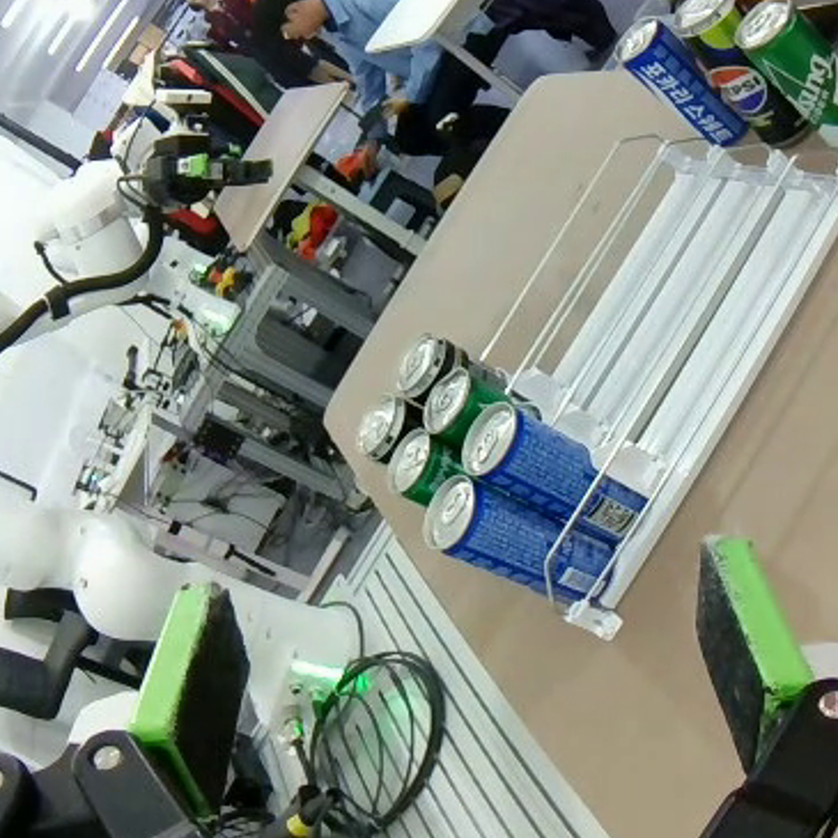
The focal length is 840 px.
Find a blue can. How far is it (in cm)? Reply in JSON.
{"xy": [657, 58], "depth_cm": 66.6}
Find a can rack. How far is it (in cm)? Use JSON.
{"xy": [689, 315], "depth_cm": 65.3}
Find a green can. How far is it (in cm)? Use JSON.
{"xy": [781, 40], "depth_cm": 53.0}
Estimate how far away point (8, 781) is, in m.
0.077
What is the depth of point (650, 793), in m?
0.469
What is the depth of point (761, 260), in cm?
62.2
